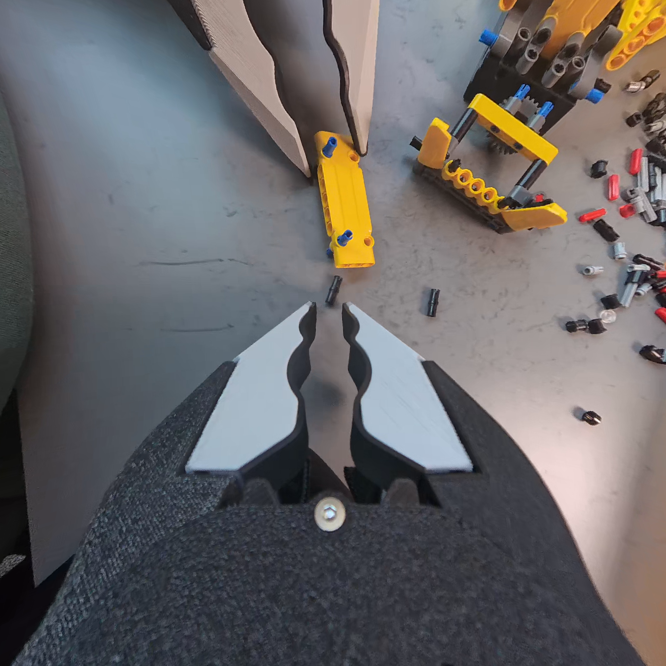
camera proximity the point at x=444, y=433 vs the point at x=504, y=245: The point at x=444, y=433
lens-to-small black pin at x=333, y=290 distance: 15.3cm
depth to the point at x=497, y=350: 16.5cm
